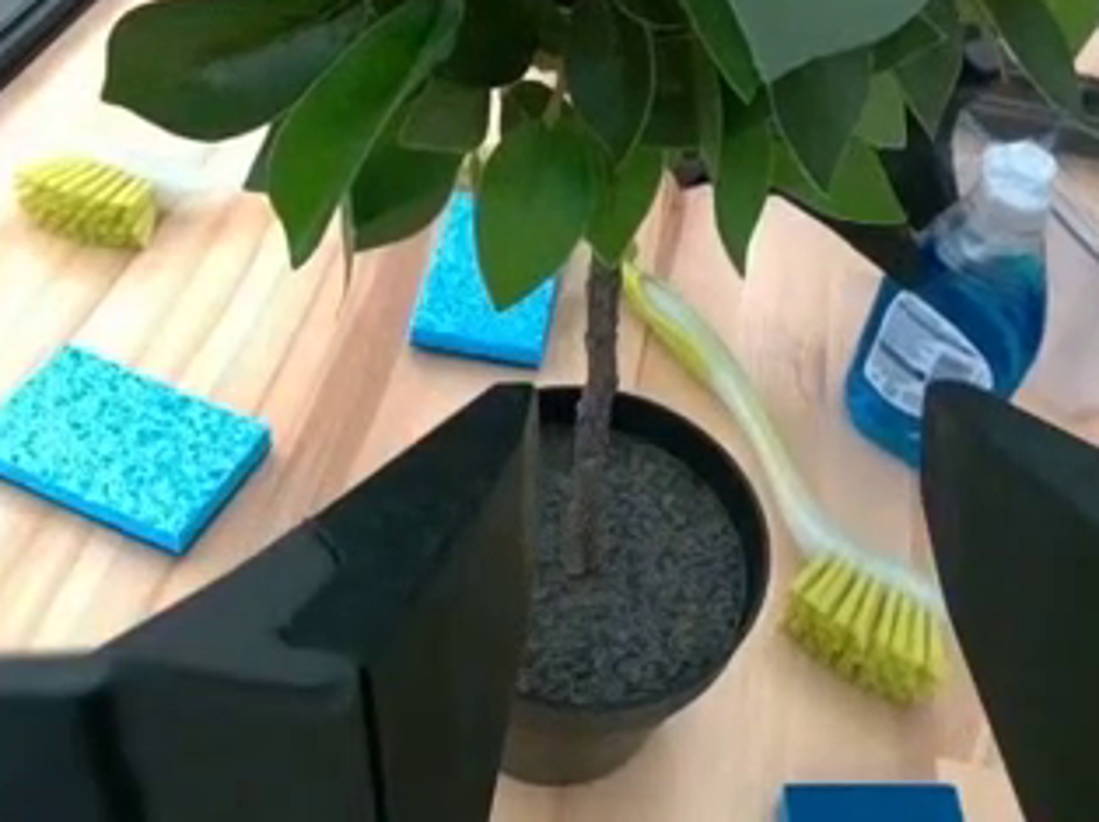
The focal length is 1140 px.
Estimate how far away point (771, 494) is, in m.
0.502
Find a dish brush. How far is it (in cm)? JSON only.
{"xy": [862, 617], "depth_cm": 43.2}
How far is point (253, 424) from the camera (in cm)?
47.5
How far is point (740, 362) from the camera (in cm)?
56.6
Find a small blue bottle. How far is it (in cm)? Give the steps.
Position in the image: (957, 327)
Endpoints: (923, 267), (1034, 352)
Apparent size = √((1034 - 923)² + (352 - 267)²) = 140 px
Real size ≈ 6.1 cm
Distance from the camera = focal length · real size / apparent size = 1140 · 6.1 / 140 = 49.7 cm
